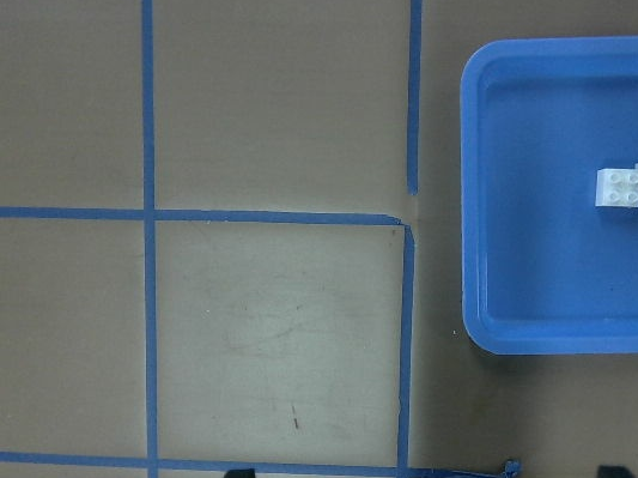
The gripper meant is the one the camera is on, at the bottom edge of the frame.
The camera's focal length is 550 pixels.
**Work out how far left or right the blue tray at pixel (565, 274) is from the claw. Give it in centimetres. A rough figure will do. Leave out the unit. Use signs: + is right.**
15

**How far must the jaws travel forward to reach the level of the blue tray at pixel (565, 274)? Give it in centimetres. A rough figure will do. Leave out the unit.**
35

